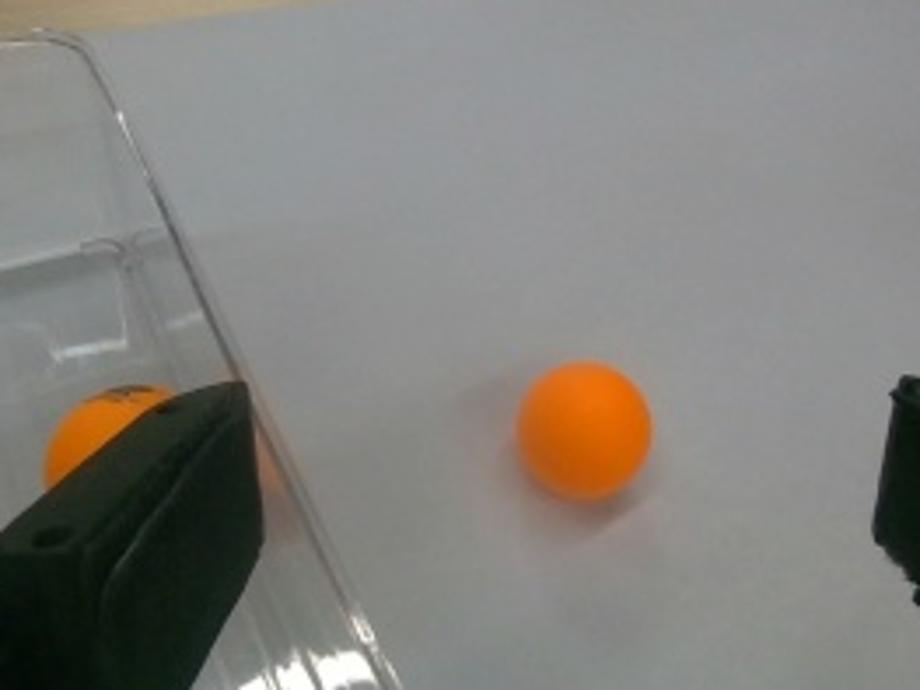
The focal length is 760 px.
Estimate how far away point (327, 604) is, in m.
0.203
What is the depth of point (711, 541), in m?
0.238
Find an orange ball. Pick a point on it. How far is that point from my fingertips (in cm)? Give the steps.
Where the fingertips would meet: at (558, 421), depth ~ 11.4 cm
Orange ball: at (582, 415), depth ~ 21.2 cm
Ahead = object depth - fingertip depth = 21.2 - 11.4 = 9.8 cm
Right of the fingertips ~ 1.5 cm
Down from the fingertips ~ 0.5 cm
Total distance = sqrt(ahead**2 + right**2 + down**2) = sqrt(9.8**2 + 1.5**2 + 0.5**2) = 9.9 cm
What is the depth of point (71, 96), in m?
0.291
